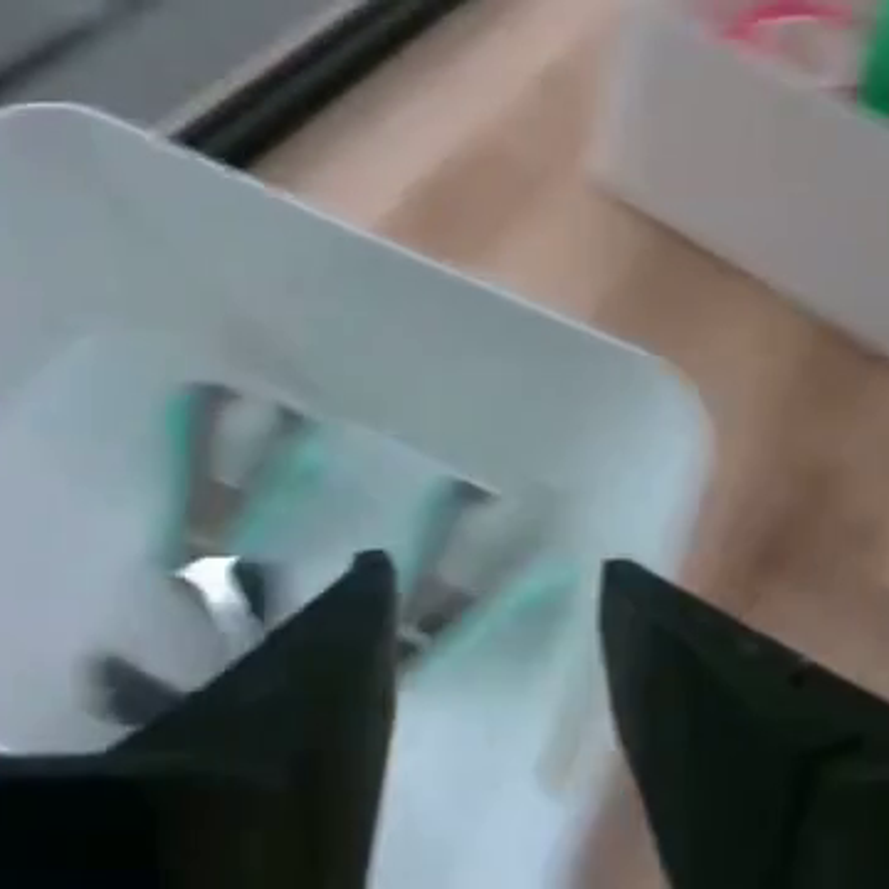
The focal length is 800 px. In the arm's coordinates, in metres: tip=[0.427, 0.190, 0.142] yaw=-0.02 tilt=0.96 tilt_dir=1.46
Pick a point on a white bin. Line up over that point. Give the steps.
White bin: at (144, 280)
Where the gripper would land: (408, 791)
Error right in the image ≈ -0.089 m
Error up in the image ≈ 0.137 m
Image right, in the arm's axes = (cos(yaw), sin(yaw)) = (cos(-0.02), sin(-0.02)) = (1.000, -0.020)
Image up, in the arm's axes = (-sin(yaw), cos(yaw)) = (0.020, 1.000)
Move = error right · image right + error up · image up = -0.089 · (1.000, -0.020) + 0.137 · (0.020, 1.000) = (-0.086, 0.139) m
New position = tip + move = (0.427, 0.190) + (-0.086, 0.139) = (0.341, 0.329) m
Length of the move = √((-0.086)² + 0.139²) = 0.163 m
Lined up before the move (within 0.02 m)? 0.163 ≥ 0.02, so no
